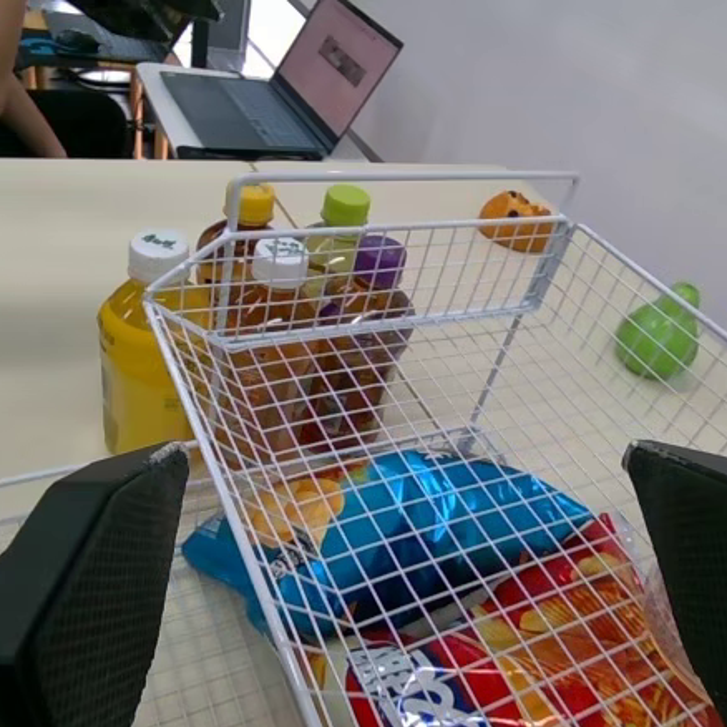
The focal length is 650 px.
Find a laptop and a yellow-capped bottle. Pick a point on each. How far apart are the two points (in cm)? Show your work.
Laptop: pixel (296, 115), depth ≈ 119.0 cm
Yellow-capped bottle: pixel (145, 414), depth ≈ 34.8 cm
Gap across the image ≈ 53.2 cm
Depth gap = 119.0 − 34.8 = 84.2 cm
Distance = √(gap across the image² + depth gap²) = √(53.2² + 84.2²) = 99.6 cm
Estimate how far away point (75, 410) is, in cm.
42.0
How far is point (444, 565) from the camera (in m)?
0.302
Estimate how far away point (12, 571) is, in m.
0.062
